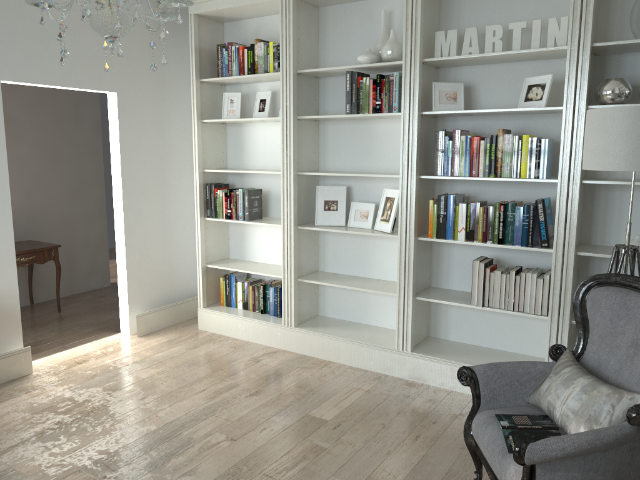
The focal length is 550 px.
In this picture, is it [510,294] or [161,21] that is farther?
[510,294]

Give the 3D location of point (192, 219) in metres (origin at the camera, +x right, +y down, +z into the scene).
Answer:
(-1.19, -0.19, 5.20)

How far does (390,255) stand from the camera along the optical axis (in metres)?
4.18

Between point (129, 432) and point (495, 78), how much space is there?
310 centimetres

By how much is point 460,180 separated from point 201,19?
250cm

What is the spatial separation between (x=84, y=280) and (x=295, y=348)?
304cm

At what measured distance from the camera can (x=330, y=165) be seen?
172 inches

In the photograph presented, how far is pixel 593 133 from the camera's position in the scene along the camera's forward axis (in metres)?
2.44

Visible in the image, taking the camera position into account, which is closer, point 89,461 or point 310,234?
point 89,461

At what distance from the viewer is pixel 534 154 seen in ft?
10.7

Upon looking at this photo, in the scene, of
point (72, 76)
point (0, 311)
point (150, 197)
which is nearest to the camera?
point (0, 311)

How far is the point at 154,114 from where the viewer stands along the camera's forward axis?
471 cm

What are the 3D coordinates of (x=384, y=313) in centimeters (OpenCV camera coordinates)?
(49, 57, 428)

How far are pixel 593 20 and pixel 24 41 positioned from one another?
140 inches

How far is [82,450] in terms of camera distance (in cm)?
289

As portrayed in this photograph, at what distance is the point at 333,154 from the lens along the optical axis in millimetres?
4335

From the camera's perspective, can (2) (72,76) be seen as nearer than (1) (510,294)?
No

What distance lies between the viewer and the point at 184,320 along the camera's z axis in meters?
5.09

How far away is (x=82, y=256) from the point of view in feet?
19.9

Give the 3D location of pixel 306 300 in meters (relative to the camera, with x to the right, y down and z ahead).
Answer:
(-0.11, 0.49, 4.45)

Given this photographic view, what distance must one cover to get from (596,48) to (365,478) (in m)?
2.58

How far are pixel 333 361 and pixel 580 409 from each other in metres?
2.19

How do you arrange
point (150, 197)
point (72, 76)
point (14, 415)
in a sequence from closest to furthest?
1. point (14, 415)
2. point (72, 76)
3. point (150, 197)
